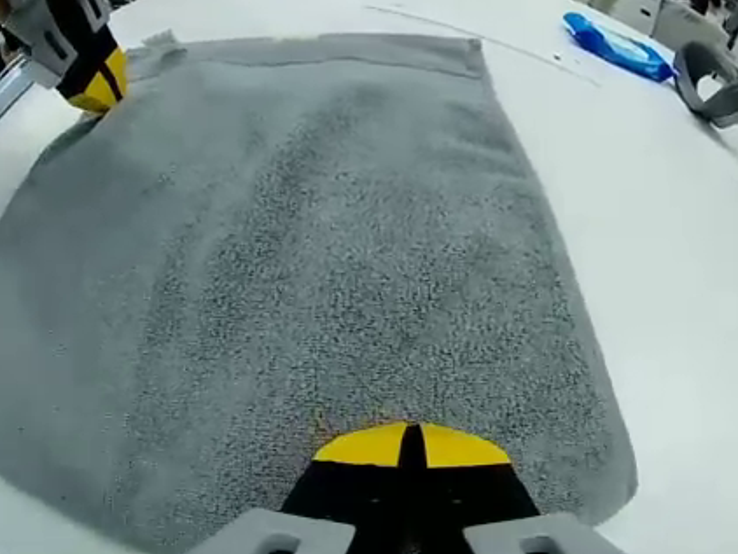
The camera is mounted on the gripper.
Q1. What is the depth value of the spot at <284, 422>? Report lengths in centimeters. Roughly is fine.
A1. 12 centimeters

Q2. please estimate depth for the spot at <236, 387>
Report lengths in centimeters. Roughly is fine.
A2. 12 centimeters

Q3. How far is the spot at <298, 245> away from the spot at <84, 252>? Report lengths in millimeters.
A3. 117 millimeters

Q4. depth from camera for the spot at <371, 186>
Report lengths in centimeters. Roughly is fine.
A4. 18 centimeters

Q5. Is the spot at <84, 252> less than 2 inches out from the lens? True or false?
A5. False

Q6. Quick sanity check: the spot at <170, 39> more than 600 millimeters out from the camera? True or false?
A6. False

